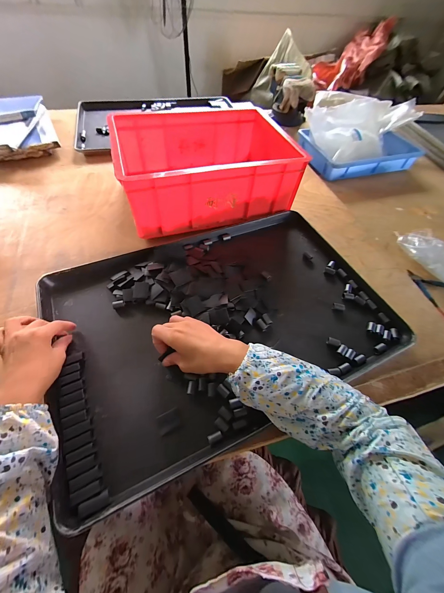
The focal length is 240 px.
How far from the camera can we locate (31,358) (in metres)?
0.309

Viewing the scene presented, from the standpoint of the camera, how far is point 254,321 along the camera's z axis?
439mm

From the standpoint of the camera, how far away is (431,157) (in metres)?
0.964

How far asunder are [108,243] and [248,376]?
443 mm

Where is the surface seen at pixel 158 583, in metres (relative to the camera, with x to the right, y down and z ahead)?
(-0.100, 0.449, 0.376)

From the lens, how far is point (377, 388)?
0.421m

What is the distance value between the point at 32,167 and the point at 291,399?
90.2 centimetres

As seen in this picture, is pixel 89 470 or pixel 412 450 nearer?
pixel 412 450

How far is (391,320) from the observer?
0.468m

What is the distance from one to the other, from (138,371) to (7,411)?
6.32 inches

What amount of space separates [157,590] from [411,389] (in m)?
0.529

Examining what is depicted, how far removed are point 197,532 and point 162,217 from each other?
630mm

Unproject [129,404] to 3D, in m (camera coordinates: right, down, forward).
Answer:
(-0.141, 0.163, 0.363)

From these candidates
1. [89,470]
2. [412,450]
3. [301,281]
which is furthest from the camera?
[301,281]

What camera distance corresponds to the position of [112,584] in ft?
1.181

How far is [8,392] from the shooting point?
28.3 cm

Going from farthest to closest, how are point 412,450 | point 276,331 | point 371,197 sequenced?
point 371,197 > point 276,331 > point 412,450

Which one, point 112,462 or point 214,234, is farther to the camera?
point 214,234

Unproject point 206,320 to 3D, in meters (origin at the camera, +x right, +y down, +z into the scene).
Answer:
(-0.026, 0.042, 0.417)

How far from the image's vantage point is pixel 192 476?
0.533 metres

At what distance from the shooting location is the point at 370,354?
432mm

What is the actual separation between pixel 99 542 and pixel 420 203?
1190 millimetres

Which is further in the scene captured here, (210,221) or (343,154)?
(343,154)
